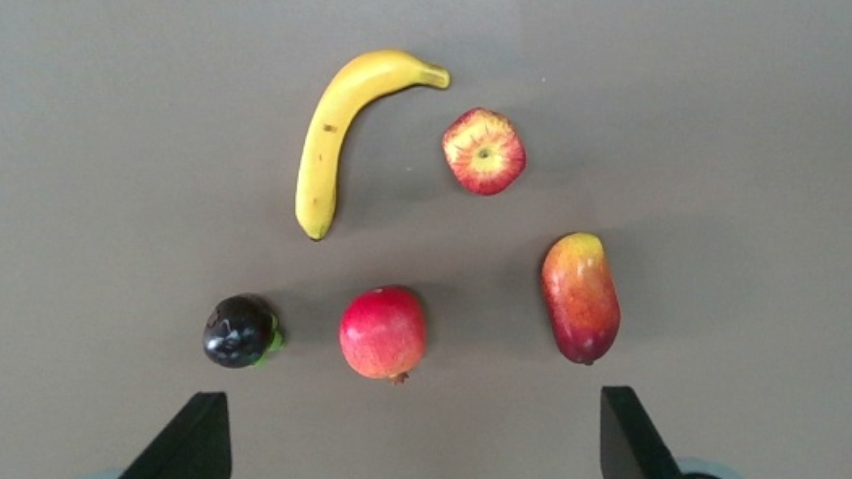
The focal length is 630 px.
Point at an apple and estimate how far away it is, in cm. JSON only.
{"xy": [484, 153], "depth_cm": 51.3}
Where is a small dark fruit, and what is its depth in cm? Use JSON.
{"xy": [239, 335], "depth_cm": 54.7}
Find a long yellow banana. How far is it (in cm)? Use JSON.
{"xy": [383, 72], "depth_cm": 52.8}
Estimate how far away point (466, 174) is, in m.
0.518
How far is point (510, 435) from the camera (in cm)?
63.0
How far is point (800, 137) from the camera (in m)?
0.578
